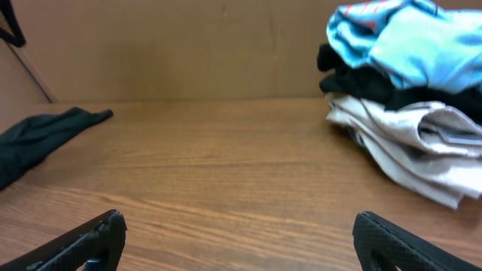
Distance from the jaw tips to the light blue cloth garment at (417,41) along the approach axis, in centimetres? Close to 21.7 cm.
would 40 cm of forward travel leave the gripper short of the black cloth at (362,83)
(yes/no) No
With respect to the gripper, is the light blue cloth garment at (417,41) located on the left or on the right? Right, I think.
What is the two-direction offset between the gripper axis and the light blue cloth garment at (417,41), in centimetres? The gripper should go 19.7 cm to the right and 5.4 cm up.
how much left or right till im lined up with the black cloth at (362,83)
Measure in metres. 0.174 m to the right, approximately.
